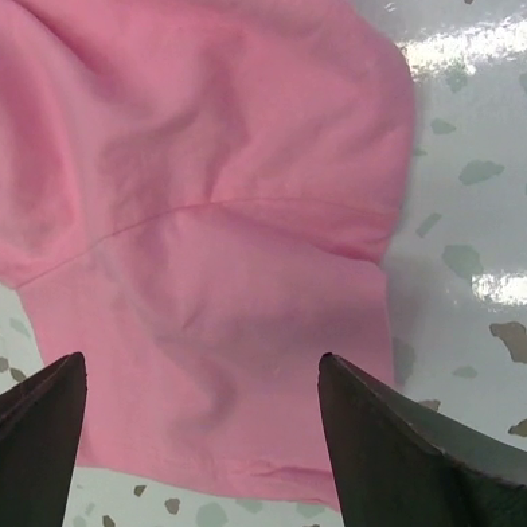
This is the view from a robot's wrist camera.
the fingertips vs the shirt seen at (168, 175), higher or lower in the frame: lower
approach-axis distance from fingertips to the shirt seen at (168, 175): 4 inches
